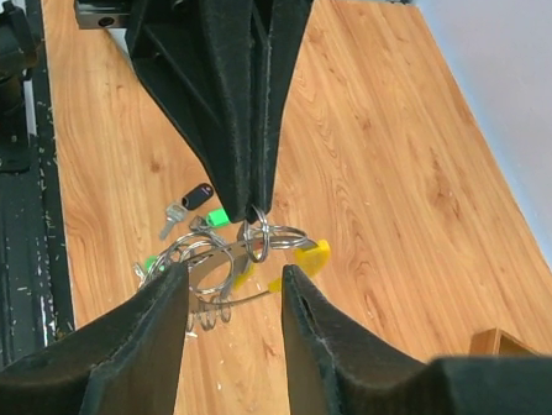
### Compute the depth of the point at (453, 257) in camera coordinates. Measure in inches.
Roughly 28.2 in.

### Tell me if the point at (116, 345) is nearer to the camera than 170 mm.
yes

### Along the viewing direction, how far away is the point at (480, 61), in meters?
It's about 0.880 m away.

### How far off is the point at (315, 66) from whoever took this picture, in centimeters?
79.9 cm or so.

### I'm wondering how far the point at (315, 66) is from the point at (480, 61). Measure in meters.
I'd say 0.316 m.

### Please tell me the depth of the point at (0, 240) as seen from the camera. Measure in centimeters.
The point at (0, 240) sits about 49.7 cm away.

